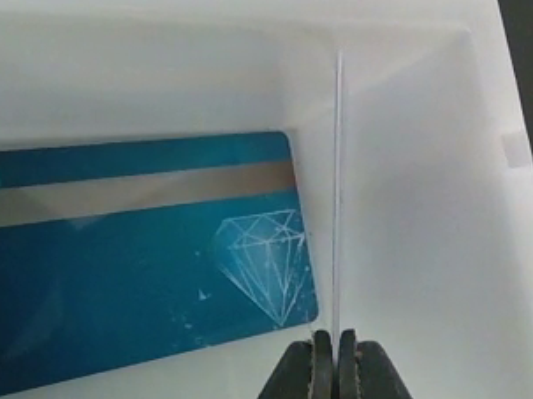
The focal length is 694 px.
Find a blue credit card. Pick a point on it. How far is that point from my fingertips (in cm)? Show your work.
Where the fingertips would meet: at (334, 378), depth ≈ 9.6 cm
Blue credit card: at (127, 259), depth ≈ 16.8 cm
Forward = object depth - fingertip depth = 16.8 - 9.6 = 7.2 cm
Right of the fingertips ≈ -5.0 cm
Down from the fingertips ≈ -0.4 cm
Distance = √(forward² + right² + down²) = √(7.2² + (-5.0)² + (-0.4)²) = 8.8 cm
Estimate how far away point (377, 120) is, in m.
0.17
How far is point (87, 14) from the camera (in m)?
0.10
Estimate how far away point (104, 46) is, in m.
0.12
